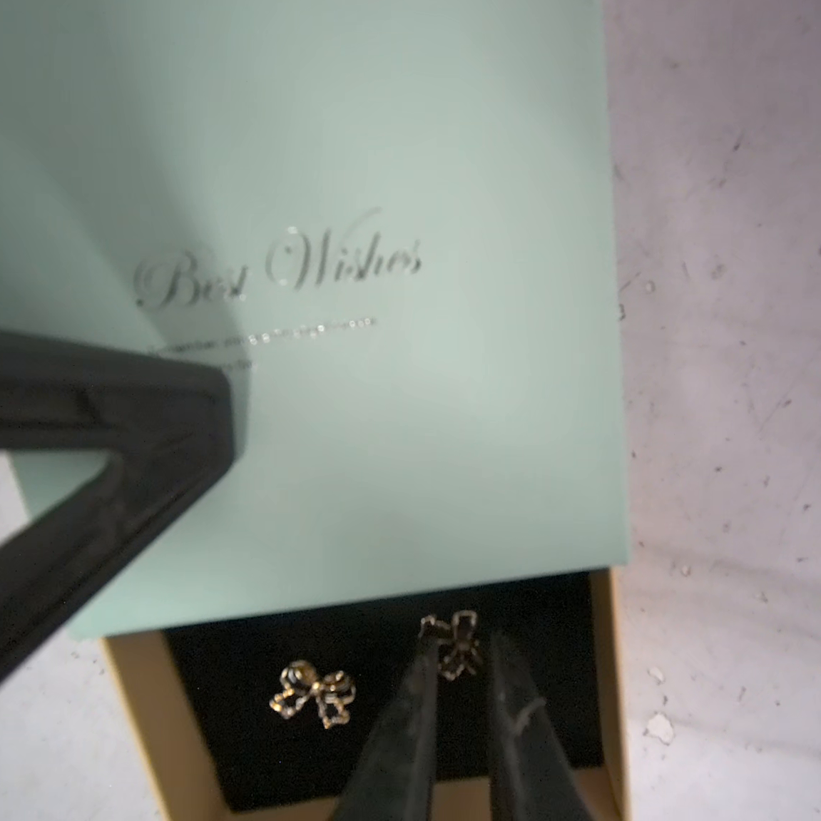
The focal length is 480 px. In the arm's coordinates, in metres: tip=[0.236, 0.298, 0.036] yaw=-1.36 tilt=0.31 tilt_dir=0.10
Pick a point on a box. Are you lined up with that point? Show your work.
Box: at (175, 751)
Going straight down, the gripper lands at: (468, 620)
Error right in the picture ≈ -0.063 m
Error up in the picture ≈ -0.024 m
Picture right, in the arm's axes = (cos(yaw), sin(yaw)) = (cos(-1.36), sin(-1.36)) = (0.209, -0.978)
Picture up, in the arm's axes = (-sin(yaw), cos(yaw)) = (0.978, 0.209)
Move = error right · picture right + error up · picture up = -0.063 · (0.209, -0.978) + (-0.024) · (0.978, 0.209) = (-0.037, 0.057) m
New position = tip + move = (0.236, 0.298) + (-0.037, 0.057) = (0.199, 0.355) m
Distance to move = √((-0.037)² + 0.057²) = 0.068 m
Lined up (within 0.02 m)? 0.068 ≥ 0.02, so no
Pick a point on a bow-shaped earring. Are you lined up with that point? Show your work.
Bow-shaped earring: at (304, 685)
Going straight down, the gripper lands at: (468, 620)
Error right in the picture ≈ -0.038 m
Error up in the picture ≈ -0.016 m
Picture right, in the arm's axes = (cos(yaw), sin(yaw)) = (cos(-1.36), sin(-1.36)) = (0.209, -0.978)
Picture up, in the arm's axes = (-sin(yaw), cos(yaw)) = (0.978, 0.209)
Move = error right · picture right + error up · picture up = -0.038 · (0.209, -0.978) + (-0.016) · (0.978, 0.209) = (-0.024, 0.034) m
New position = tip + move = (0.236, 0.298) + (-0.024, 0.034) = (0.212, 0.332) m
Distance to move = √((-0.024)² + 0.034²) = 0.042 m
Lined up (within 0.02 m)? 0.042 ≥ 0.02, so no
